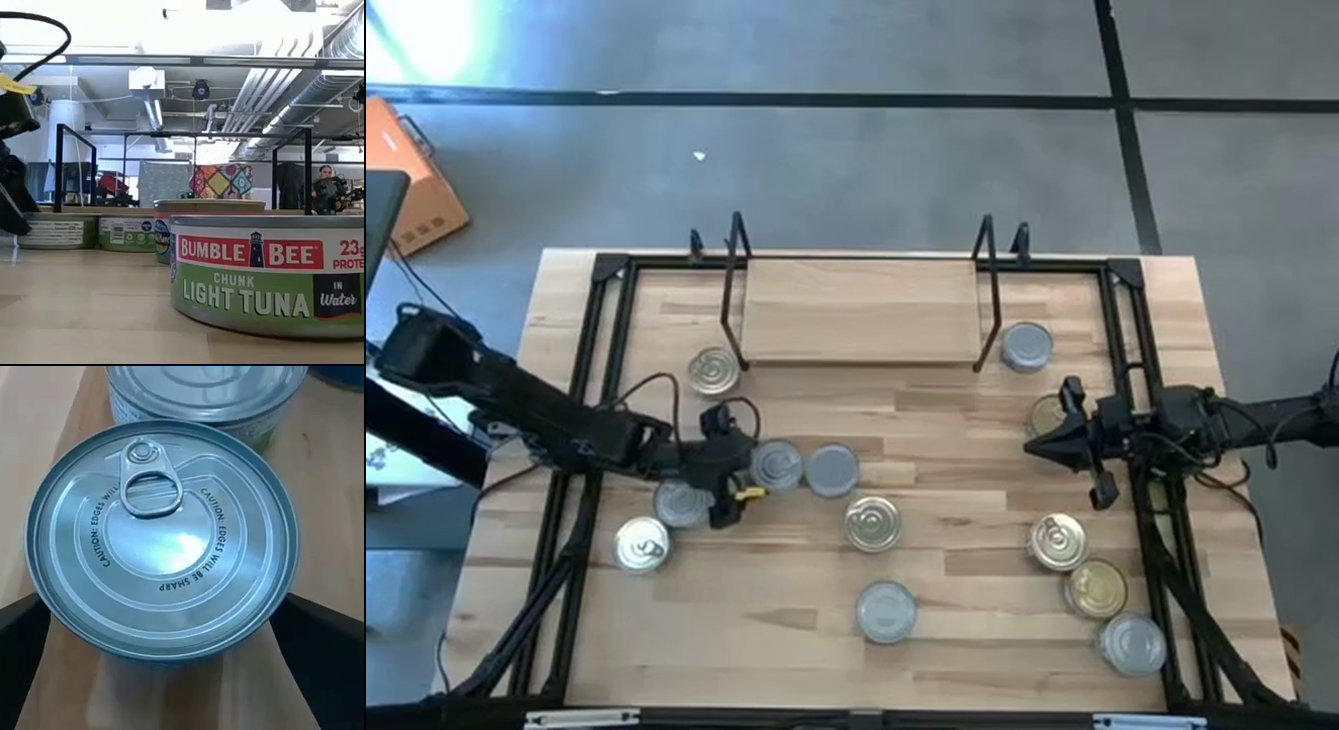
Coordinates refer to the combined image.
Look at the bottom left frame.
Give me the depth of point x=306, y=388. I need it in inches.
7 in
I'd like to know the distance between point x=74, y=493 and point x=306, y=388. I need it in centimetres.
14 cm
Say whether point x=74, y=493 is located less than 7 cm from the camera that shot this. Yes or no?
no
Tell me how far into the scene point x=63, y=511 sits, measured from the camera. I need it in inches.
4 in
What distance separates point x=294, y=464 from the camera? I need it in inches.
6 in
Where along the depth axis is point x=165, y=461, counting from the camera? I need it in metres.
0.10 m
